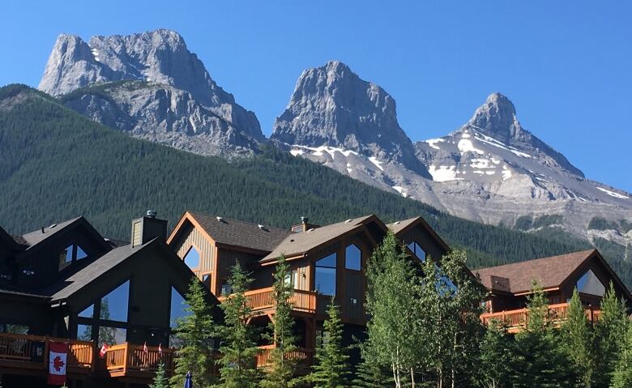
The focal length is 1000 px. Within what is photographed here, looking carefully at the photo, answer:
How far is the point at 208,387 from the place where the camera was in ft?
115

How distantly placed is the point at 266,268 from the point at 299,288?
2.92 meters

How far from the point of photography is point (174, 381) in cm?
3559

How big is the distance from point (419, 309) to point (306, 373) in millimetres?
7277

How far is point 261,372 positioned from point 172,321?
475 centimetres

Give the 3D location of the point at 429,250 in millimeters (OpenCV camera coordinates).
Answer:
(6046, 3012, 52875)

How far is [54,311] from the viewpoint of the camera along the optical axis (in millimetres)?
39625

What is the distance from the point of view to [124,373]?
120 feet

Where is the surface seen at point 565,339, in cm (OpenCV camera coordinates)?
(1110, 647, 4419)

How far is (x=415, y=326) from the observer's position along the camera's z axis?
36.0 meters

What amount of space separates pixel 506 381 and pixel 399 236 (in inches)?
523

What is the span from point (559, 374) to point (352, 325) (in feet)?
33.1

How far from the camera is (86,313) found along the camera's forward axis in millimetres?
39219

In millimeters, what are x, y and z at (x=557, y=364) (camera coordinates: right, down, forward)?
(9663, 6853, 39906)

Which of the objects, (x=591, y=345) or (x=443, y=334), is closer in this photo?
(x=443, y=334)

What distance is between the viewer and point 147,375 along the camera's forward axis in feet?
122

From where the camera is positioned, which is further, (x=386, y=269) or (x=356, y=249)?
(x=356, y=249)

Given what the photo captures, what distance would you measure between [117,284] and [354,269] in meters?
11.8

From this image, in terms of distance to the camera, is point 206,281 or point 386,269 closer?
point 386,269

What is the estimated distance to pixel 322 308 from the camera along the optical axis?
1725 inches

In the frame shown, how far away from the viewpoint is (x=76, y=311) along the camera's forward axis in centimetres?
3878
